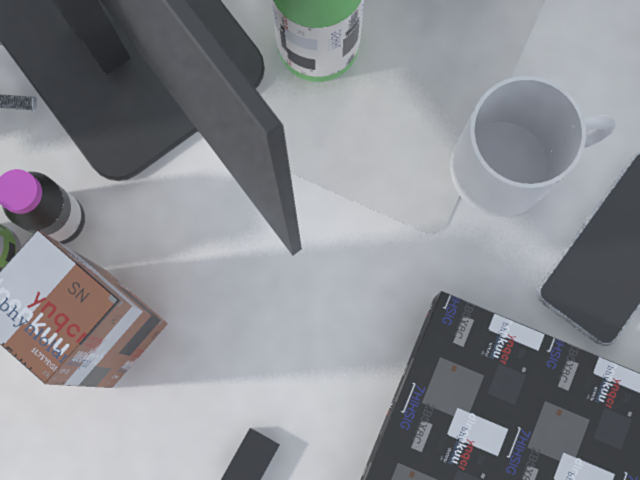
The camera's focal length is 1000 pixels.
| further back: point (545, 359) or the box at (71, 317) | point (545, 359) |
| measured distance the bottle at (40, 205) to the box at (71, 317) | 142 millimetres |
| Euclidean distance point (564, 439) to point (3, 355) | 446 millimetres |
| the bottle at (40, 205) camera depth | 728 millimetres |
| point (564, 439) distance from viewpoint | 743 millimetres |
